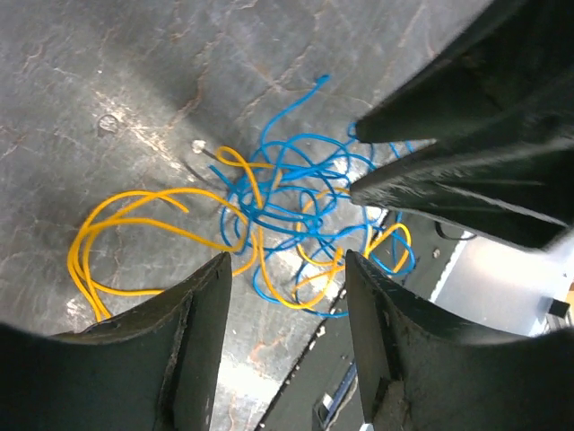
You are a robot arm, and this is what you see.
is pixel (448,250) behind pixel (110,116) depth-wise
yes

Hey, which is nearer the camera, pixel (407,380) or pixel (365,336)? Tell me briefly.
In the comparison between pixel (407,380) and pixel (365,336), the closer to the camera is pixel (407,380).

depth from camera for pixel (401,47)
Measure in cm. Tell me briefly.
Relative to the camera, pixel (401,47) sits at a depth of 25.1 cm.

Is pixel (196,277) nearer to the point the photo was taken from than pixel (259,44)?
yes

